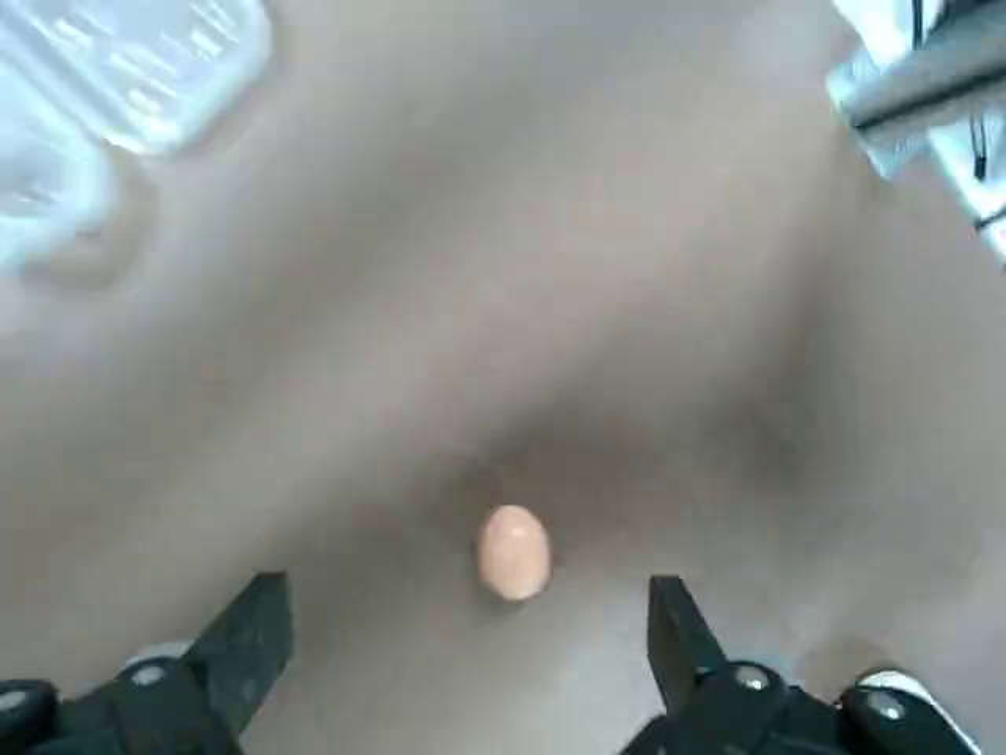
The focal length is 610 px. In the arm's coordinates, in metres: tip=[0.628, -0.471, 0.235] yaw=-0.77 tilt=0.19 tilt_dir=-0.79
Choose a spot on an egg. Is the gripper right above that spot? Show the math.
Egg: pixel (514, 551)
Where the gripper would land: (430, 422)
Offset right in the image ≈ 0.050 m
Offset up in the image ≈ -0.082 m
Image right, in the arm's axes = (cos(yaw), sin(yaw)) = (cos(-0.77), sin(-0.77)) = (0.718, -0.696)
Image up, in the arm's axes = (-sin(yaw), cos(yaw)) = (0.696, 0.718)
Move = offset right × image right + offset up × image up = 0.050 × (0.718, -0.696) + (-0.082) × (0.696, 0.718) = (-0.021, -0.094) m
Goal = tip + move = (0.628, -0.471) + (-0.021, -0.094) = (0.607, -0.565) m
Distance to move = √((-0.021)² + (-0.094)²) = 0.096 m
Lined up (within 0.02 m)? 0.096 ≥ 0.02, so no
